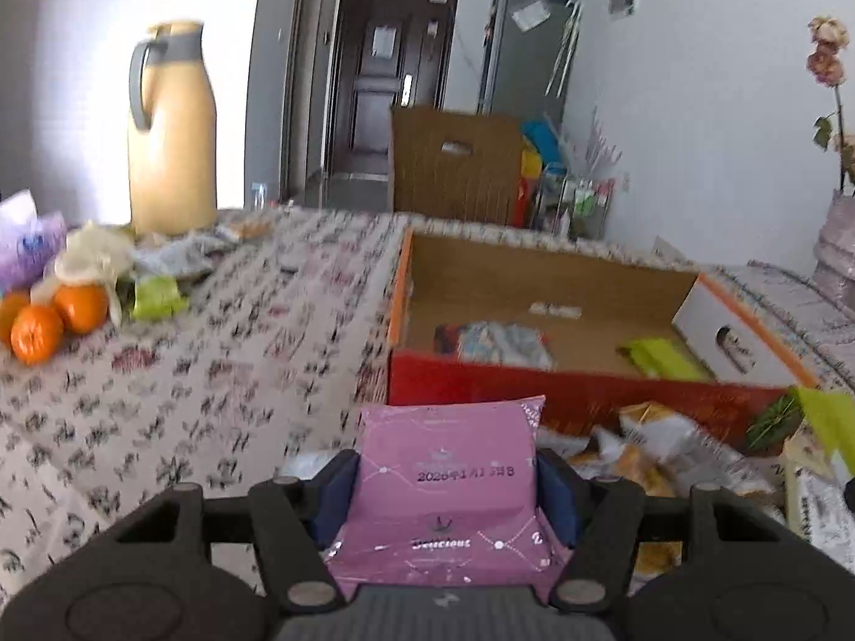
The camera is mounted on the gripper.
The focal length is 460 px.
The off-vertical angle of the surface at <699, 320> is 12°.
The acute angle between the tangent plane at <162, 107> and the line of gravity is 9°.
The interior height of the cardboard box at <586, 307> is 6.7 centimeters.
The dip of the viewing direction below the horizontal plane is 28°.
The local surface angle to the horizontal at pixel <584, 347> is 1°.
